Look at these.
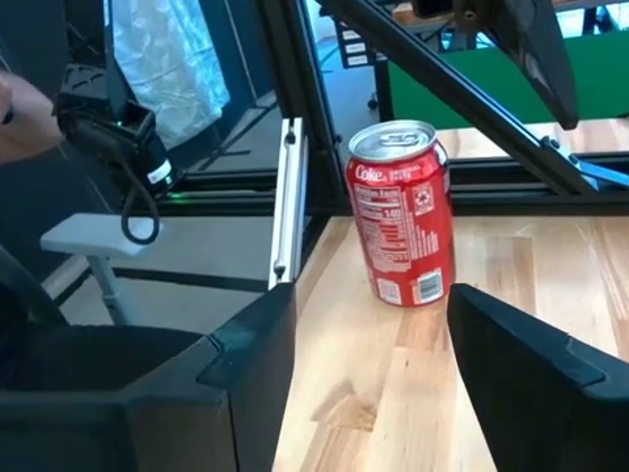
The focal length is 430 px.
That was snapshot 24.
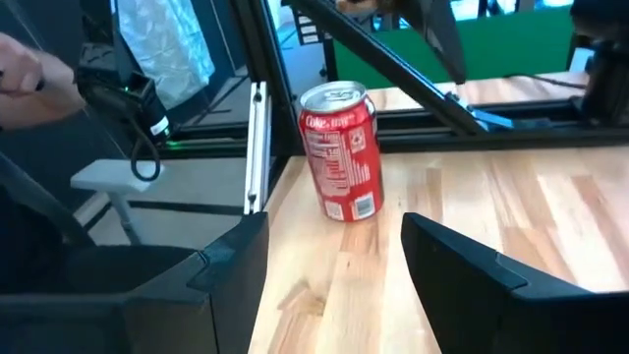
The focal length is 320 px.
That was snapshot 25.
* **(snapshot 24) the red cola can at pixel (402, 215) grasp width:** 61 mm
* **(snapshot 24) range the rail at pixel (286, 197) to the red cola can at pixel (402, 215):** 144 mm
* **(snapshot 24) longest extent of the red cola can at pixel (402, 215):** 127 mm
